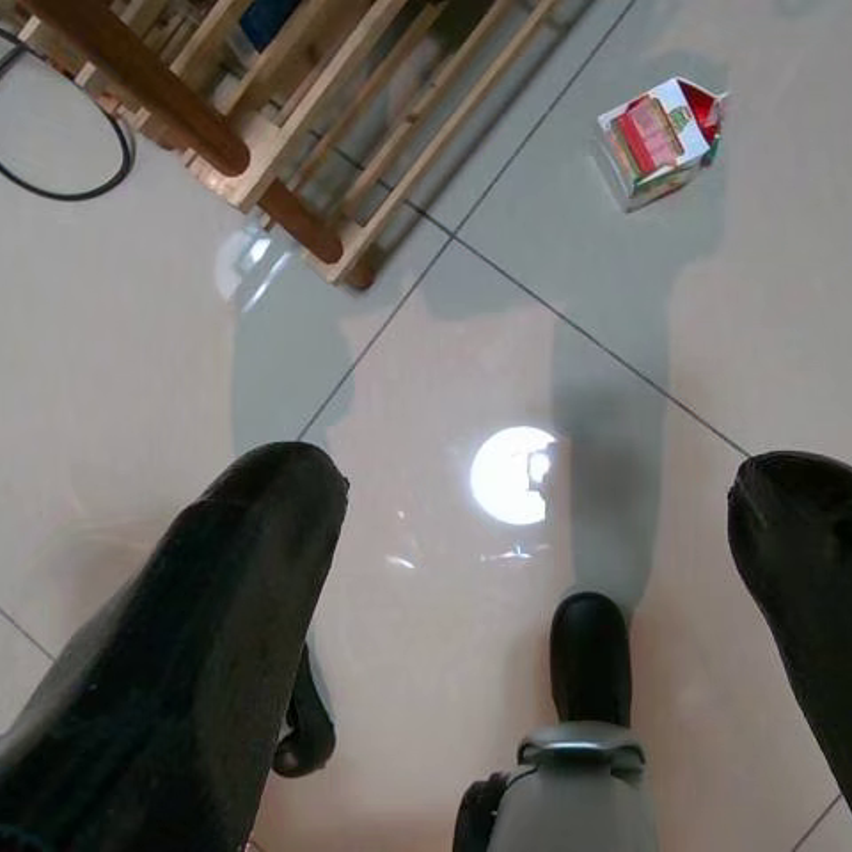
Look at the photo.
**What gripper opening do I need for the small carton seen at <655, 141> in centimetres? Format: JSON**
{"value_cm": 11.1}

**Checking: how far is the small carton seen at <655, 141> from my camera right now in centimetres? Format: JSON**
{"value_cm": 59.9}

